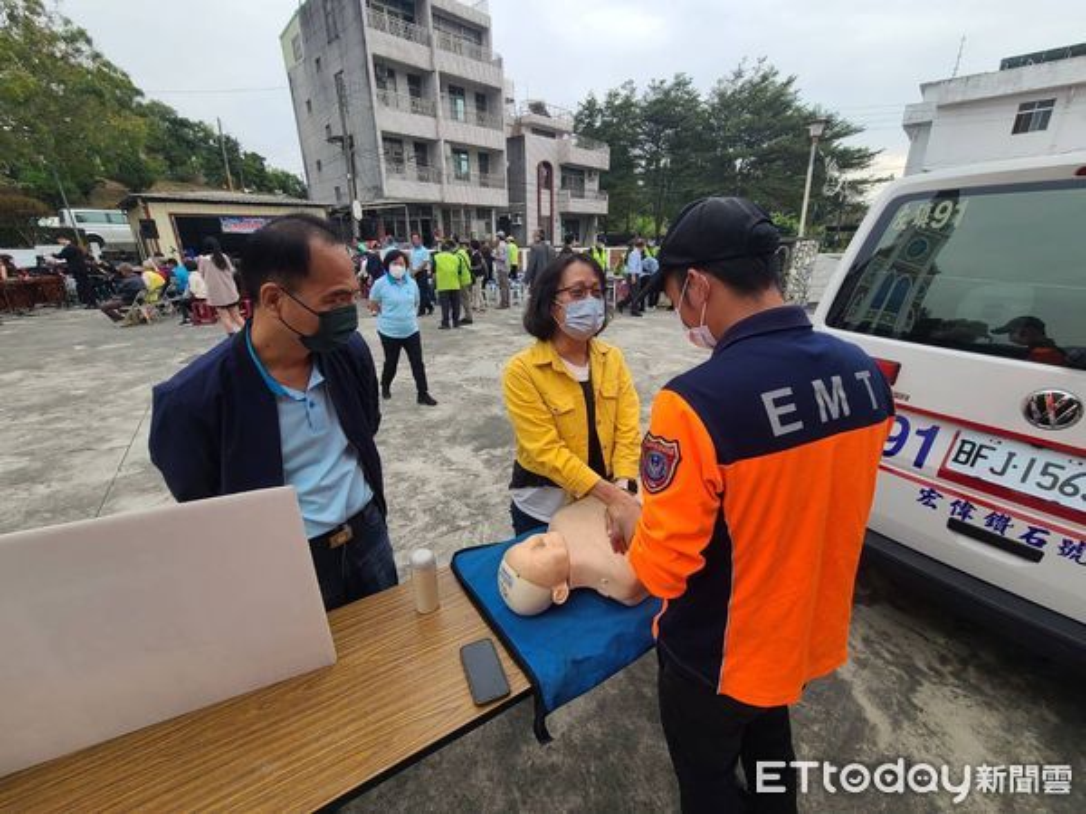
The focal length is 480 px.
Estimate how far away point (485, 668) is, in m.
1.254
